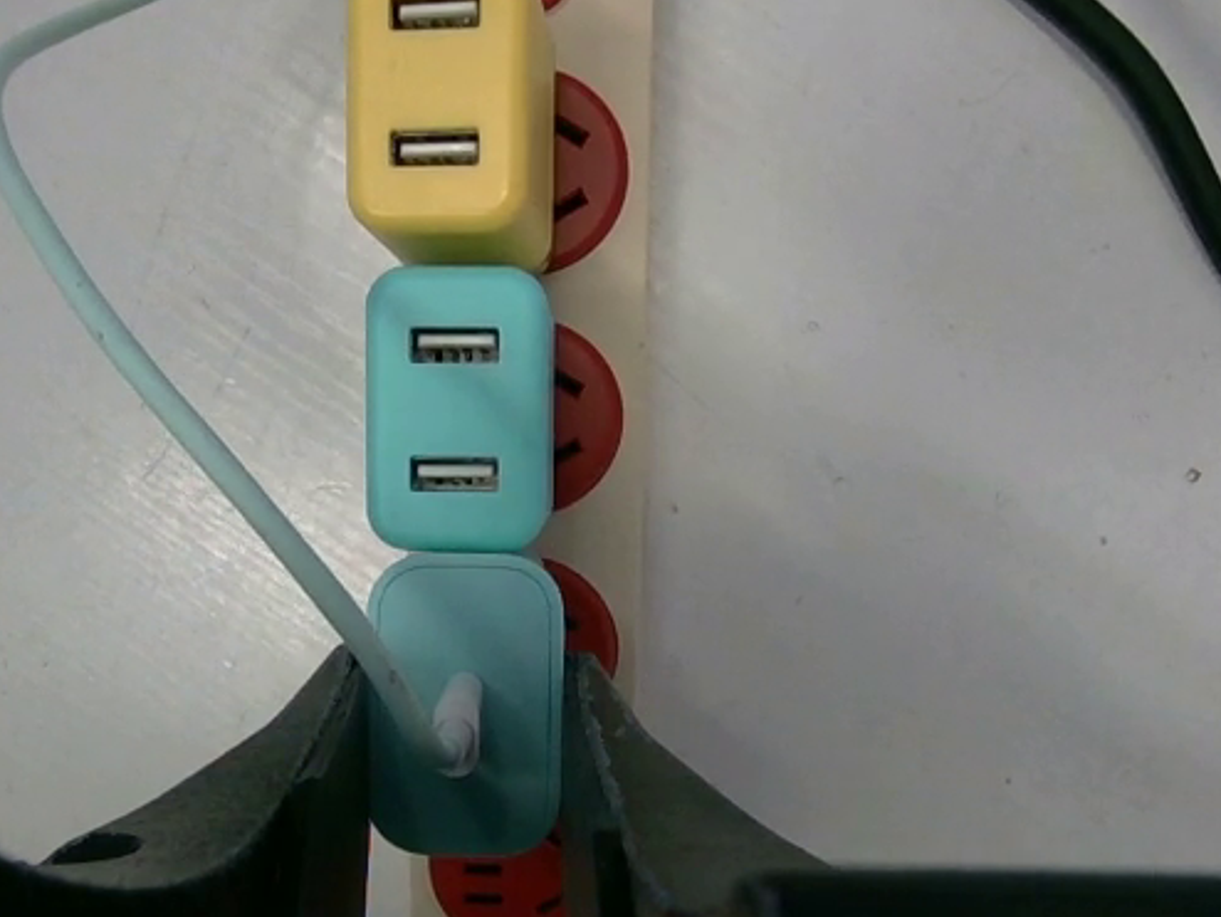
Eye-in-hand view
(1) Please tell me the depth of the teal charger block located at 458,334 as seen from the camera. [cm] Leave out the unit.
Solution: 13.7
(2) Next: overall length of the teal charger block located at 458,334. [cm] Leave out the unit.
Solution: 4.0
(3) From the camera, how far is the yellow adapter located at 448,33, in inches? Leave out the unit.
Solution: 5.1
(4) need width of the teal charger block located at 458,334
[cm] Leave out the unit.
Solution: 2.6
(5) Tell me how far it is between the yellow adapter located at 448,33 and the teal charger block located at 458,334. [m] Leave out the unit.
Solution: 0.040
